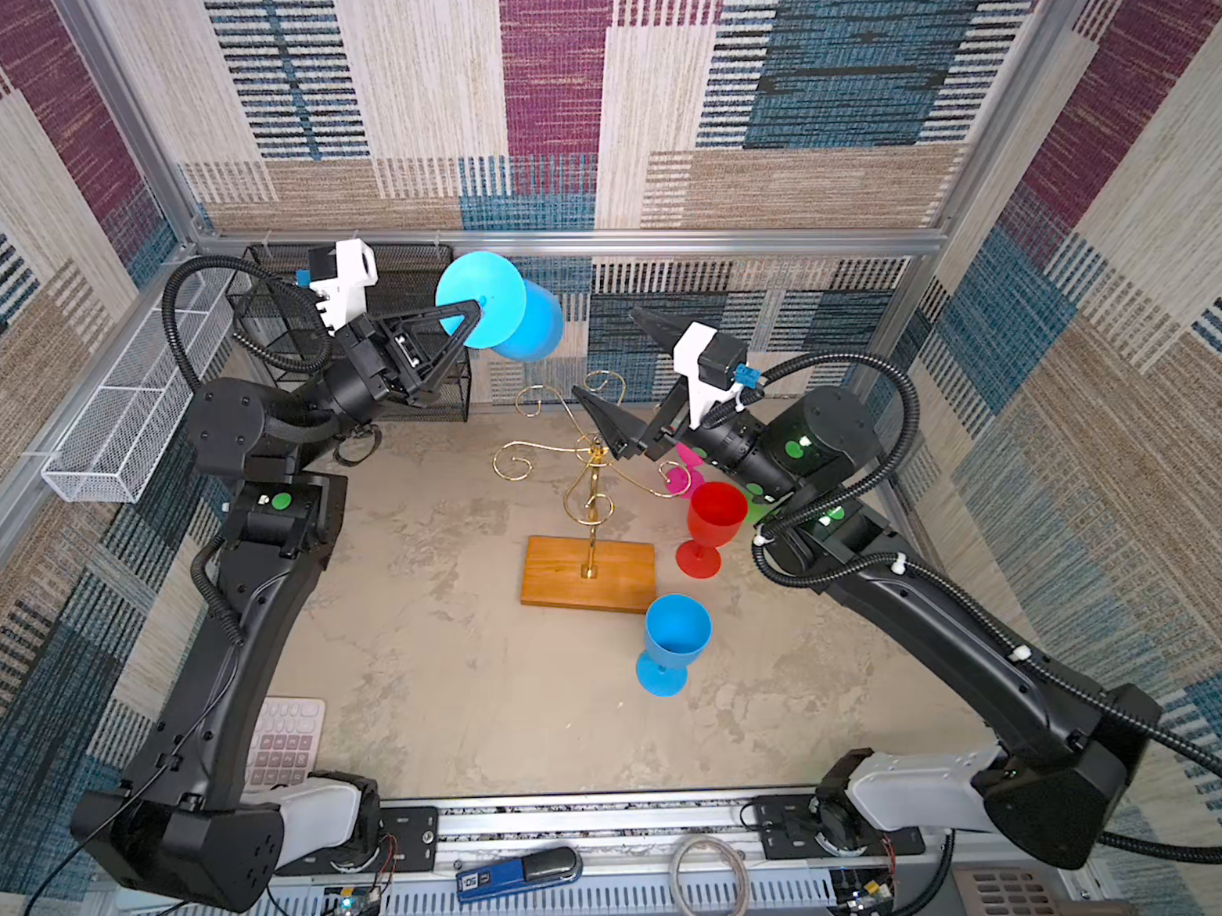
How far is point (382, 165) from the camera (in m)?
0.874
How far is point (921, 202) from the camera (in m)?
0.938
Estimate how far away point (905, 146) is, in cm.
87.1
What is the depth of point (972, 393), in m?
0.921
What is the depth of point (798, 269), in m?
1.037
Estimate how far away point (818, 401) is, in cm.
45.2
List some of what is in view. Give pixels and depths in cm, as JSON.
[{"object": "red wine glass", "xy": [715, 519], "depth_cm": 85.4}]
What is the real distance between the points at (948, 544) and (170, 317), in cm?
114.6
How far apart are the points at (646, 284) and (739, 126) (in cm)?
28.4
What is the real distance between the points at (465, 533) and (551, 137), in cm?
63.7
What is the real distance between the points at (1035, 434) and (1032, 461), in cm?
3.7
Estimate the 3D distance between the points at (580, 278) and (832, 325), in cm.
49.9
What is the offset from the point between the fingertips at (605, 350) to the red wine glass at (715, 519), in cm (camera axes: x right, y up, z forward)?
18.9, -18.4, 30.9
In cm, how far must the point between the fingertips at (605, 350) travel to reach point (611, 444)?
8.7
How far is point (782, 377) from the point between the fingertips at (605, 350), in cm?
16.5
